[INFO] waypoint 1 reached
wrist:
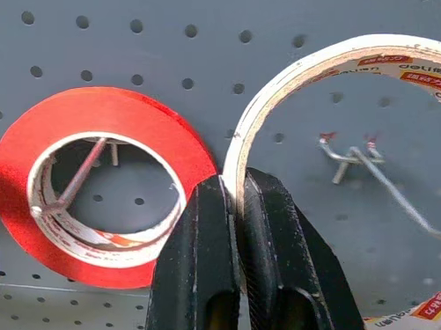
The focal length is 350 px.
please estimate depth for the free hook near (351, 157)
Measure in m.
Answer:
0.194 m
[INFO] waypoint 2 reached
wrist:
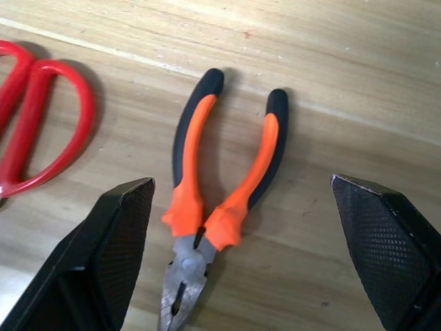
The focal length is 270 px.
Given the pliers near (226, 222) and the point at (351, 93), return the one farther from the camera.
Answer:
The point at (351, 93)
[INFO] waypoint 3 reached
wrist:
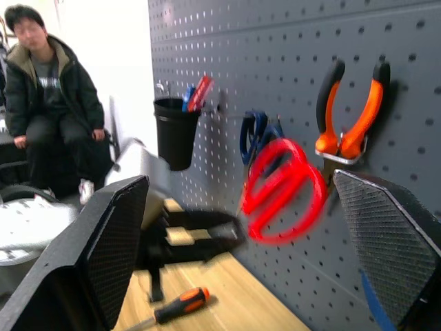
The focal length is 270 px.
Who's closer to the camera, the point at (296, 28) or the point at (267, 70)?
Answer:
The point at (296, 28)
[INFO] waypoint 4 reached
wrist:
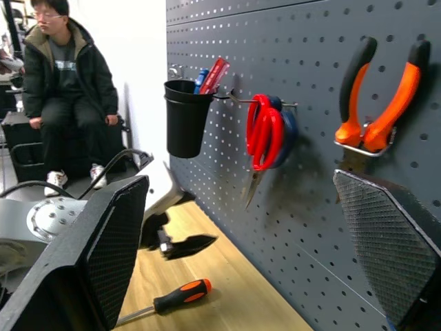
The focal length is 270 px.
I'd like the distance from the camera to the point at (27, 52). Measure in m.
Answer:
1.573 m
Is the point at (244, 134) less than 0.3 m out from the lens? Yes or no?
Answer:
No
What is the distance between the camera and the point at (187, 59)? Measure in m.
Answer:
0.597 m
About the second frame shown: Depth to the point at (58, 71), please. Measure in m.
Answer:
0.156 m
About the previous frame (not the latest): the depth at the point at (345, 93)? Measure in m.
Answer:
0.277 m
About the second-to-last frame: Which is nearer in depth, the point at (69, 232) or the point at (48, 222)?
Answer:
The point at (69, 232)
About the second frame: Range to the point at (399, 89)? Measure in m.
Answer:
0.165 m
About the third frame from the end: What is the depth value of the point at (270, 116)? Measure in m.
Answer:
0.144 m
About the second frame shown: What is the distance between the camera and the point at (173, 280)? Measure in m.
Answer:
0.128 m
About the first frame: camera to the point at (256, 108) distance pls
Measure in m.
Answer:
0.086 m
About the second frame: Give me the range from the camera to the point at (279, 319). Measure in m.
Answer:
0.140 m
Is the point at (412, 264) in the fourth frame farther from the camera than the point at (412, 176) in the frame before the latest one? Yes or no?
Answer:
No
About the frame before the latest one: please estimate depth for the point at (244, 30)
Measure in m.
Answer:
0.386 m
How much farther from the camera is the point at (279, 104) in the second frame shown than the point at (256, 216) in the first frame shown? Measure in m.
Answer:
0.070 m
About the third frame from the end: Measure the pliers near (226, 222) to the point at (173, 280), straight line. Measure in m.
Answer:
0.038 m
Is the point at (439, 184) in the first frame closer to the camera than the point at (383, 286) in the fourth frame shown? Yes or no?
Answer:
No
